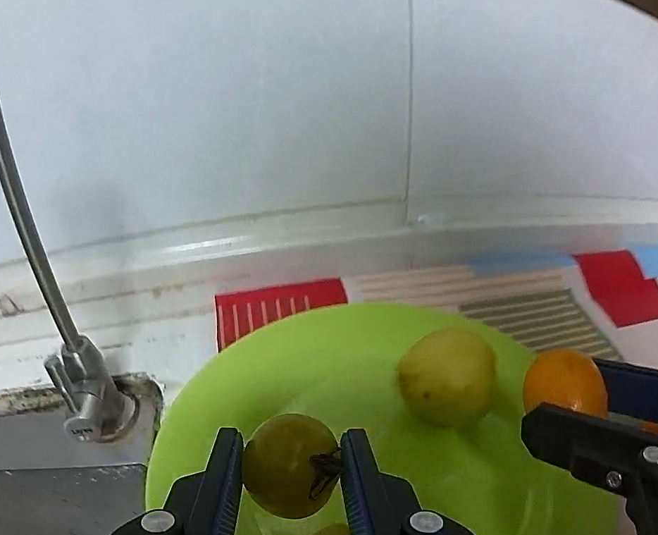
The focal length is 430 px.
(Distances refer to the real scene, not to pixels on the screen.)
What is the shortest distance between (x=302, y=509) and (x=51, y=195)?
0.26 meters

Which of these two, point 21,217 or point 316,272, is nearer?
point 21,217

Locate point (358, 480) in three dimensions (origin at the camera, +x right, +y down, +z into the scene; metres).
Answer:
(0.007, 0.047, 0.089)

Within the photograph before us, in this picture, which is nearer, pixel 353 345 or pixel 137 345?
pixel 353 345

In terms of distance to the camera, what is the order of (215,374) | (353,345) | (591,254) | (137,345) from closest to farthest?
(215,374) → (353,345) → (137,345) → (591,254)

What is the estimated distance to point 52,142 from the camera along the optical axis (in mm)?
229

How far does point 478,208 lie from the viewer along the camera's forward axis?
1.068ft

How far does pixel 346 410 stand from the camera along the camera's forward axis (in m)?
0.21

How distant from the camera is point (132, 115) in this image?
0.24m

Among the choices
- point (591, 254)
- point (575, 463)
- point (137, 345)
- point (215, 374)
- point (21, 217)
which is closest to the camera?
point (575, 463)

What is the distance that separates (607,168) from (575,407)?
315 millimetres

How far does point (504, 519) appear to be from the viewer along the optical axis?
15.7 cm

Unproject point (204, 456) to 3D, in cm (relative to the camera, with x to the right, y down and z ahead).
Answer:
(-5.6, 8.5, 17.7)

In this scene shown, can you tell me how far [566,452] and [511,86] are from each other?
263 mm

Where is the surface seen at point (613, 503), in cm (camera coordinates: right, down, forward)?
(13.4, 9.9, 14.4)

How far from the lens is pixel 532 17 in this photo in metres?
0.25

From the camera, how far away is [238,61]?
0.24 meters

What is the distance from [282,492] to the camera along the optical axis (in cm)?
9.7

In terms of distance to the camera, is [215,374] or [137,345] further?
[137,345]

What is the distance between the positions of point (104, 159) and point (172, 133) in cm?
4.8

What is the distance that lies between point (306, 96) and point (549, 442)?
23.1 cm

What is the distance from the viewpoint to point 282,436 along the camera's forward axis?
105 mm

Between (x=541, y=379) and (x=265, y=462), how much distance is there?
9.0cm
